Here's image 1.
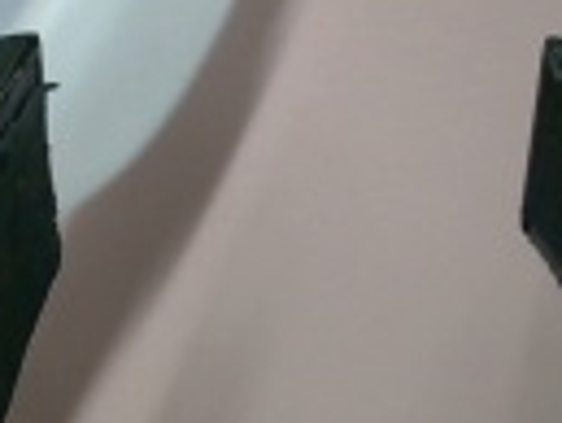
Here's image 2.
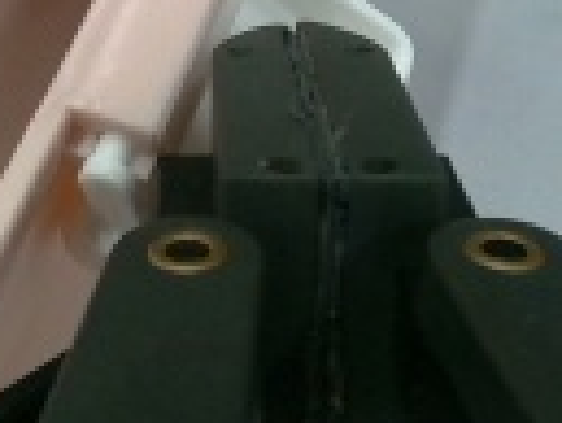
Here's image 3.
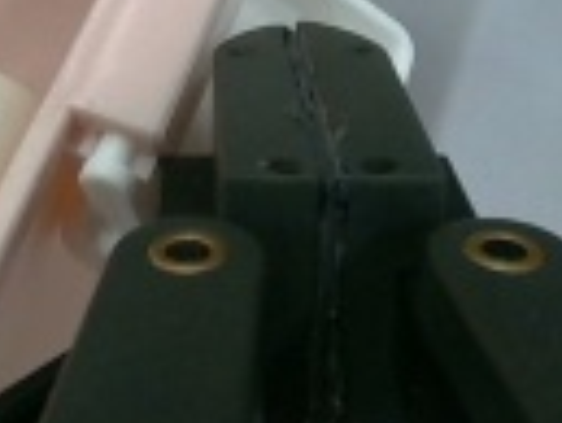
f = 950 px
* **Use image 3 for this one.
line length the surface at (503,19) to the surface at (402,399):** 0.178 metres
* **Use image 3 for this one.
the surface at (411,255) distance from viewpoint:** 0.087 metres
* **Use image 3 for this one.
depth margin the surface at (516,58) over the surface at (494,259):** 0.159 metres
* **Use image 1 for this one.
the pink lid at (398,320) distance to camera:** 0.178 metres
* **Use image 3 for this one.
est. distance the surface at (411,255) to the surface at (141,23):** 0.034 metres
